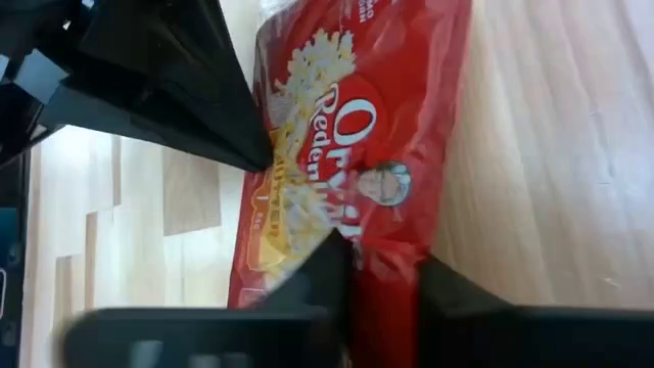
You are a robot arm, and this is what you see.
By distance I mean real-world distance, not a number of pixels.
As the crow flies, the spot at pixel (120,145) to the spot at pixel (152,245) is 75 mm.
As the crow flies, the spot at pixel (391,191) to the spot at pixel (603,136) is 59 mm.
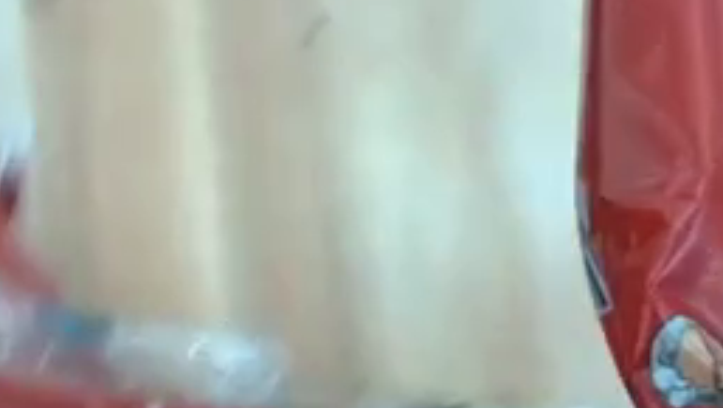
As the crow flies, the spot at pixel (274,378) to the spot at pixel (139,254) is 48 mm.
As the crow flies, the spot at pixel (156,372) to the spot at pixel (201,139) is 64 mm.
